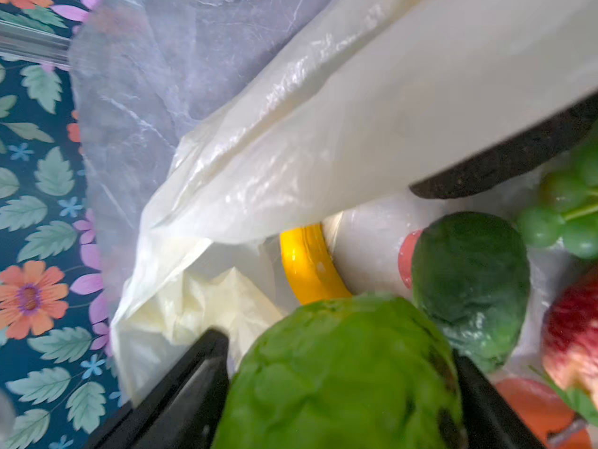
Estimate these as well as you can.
Operator: Could you estimate how much farther the spot at 29,28 is from the camera than the yellow banana at 306,267, in cm?
Robot: 32.3 cm
Operator: Distance from camera to the spot at 56,6 minus distance to the spot at 293,280: what is it, in cm?
Robot: 27.7 cm
Operator: Could you work out the distance between the spot at 56,6 and the wrinkled dark-green fruit at 469,281, in cm?
Robot: 65.7 cm
Operator: Which sits in front relative to the camera, the spot at 455,439 or the wrinkled dark-green fruit at 469,281?
Robot: the spot at 455,439
